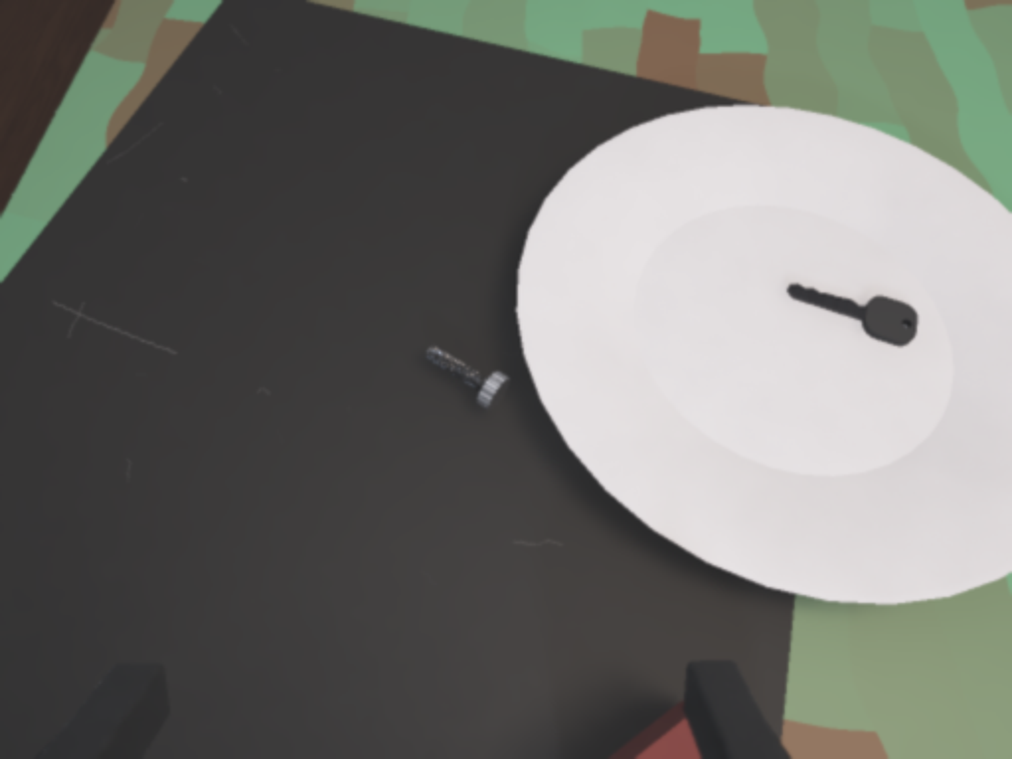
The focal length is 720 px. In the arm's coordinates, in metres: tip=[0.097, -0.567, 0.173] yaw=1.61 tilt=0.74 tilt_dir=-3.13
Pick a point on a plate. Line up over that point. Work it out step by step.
Plate: pixel (771, 376)
Spot straight below the gripper: (449, 726)
Error right in the image ≈ 0.121 m
Error up in the image ≈ 0.121 m
Image right, in the arm's axes = (cos(yaw), sin(yaw)) = (cos(1.61), sin(1.61)) = (-0.039, 0.999)
Image up, in the arm's axes = (-sin(yaw), cos(yaw)) = (-0.999, -0.039)
Move = error right × image right + error up × image up = 0.121 × (-0.039, 0.999) + 0.121 × (-0.999, -0.039) = (-0.126, 0.116) m
New position = tip + move = (0.097, -0.567) + (-0.126, 0.116) = (-0.029, -0.451) m
Distance to move = √((-0.126)² + 0.116²) = 0.171 m
Lined up before the move (within 0.02 m)? 0.171 ≥ 0.02, so no
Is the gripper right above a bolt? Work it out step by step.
Bolt: pixel (473, 378)
Spot straight below the gripper: (449, 726)
Error right in the image ≈ 0.006 m
Error up in the image ≈ 0.116 m
Image right, in the arm's axes = (cos(yaw), sin(yaw)) = (cos(1.61), sin(1.61)) = (-0.039, 0.999)
Image up, in the arm's axes = (-sin(yaw), cos(yaw)) = (-0.999, -0.039)
Move = error right × image right + error up × image up = 0.006 × (-0.039, 0.999) + 0.116 × (-0.999, -0.039) = (-0.116, 0.001) m
New position = tip + move = (0.097, -0.567) + (-0.116, 0.001) = (-0.019, -0.566) m
Distance to move = √((-0.116)² + 0.001²) = 0.116 m
Lined up (within 0.02 m)? 0.116 ≥ 0.02, so no
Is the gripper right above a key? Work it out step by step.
Key: pixel (872, 315)
Spot straight below the gripper: (449, 726)
Error right in the image ≈ 0.166 m
Error up in the image ≈ 0.148 m
Image right, in the arm's axes = (cos(yaw), sin(yaw)) = (cos(1.61), sin(1.61)) = (-0.039, 0.999)
Image up, in the arm's axes = (-sin(yaw), cos(yaw)) = (-0.999, -0.039)
Move = error right × image right + error up × image up = 0.166 × (-0.039, 0.999) + 0.148 × (-0.999, -0.039) = (-0.154, 0.160) m
New position = tip + move = (0.097, -0.567) + (-0.154, 0.160) = (-0.057, -0.407) m
Distance to move = √((-0.154)² + 0.160²) = 0.222 m
Lined up (within 0.02 m)? 0.222 ≥ 0.02, so no
